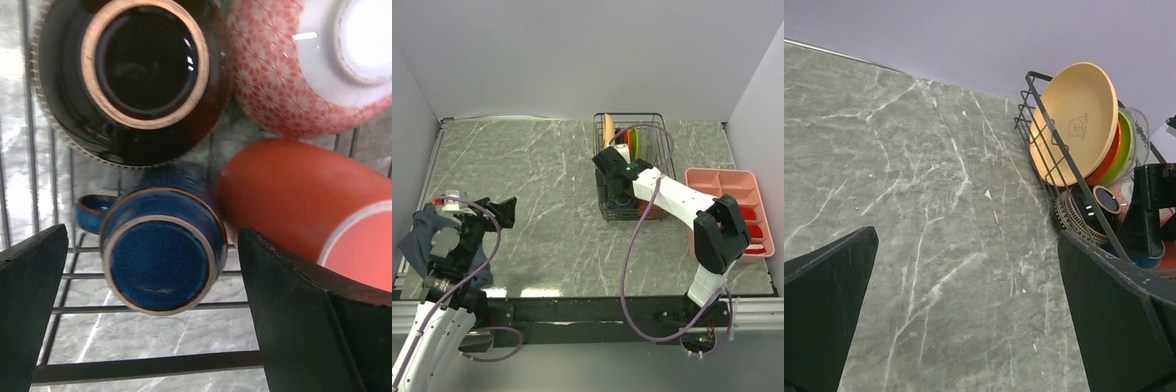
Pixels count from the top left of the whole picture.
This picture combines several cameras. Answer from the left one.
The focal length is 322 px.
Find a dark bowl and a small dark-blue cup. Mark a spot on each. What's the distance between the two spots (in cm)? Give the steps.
Dark bowl: at (136, 73), depth ~ 13.4 cm
Small dark-blue cup: at (160, 261), depth ~ 14.1 cm
Gap in the image plane ~ 8.1 cm
Depth gap = 14.1 - 13.4 = 0.7 cm
Total distance = sqrt(gap in the image plane**2 + depth gap**2) = sqrt(8.1**2 + 0.7**2) = 8.1 cm
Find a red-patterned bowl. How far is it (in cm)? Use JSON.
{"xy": [304, 73], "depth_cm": 16.1}
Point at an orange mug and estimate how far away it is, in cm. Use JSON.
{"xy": [304, 207], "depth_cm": 13.7}
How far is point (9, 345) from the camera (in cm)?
9.5
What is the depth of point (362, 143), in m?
0.252
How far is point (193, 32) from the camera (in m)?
0.132
